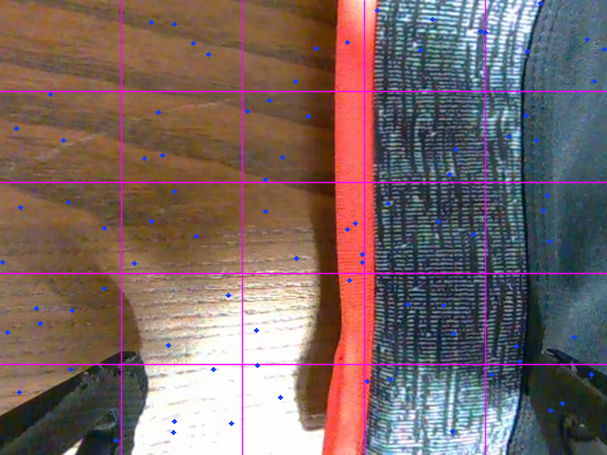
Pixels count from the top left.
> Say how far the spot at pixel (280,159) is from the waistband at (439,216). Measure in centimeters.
4.1 centimeters
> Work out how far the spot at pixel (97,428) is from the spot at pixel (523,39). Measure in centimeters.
12.7 centimeters
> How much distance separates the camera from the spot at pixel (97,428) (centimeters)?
8.5 centimeters
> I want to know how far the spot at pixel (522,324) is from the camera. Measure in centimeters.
9.6 centimeters
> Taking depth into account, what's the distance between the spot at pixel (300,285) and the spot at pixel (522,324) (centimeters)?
5.7 centimeters
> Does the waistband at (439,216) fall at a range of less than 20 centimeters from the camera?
Yep
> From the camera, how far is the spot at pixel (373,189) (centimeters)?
9.4 centimeters
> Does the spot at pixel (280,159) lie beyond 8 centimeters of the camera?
Yep
